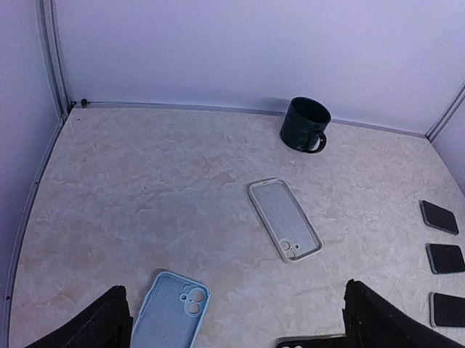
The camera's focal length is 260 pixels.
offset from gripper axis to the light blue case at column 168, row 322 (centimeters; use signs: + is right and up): (-8.1, -20.1)
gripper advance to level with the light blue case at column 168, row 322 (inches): 4.2
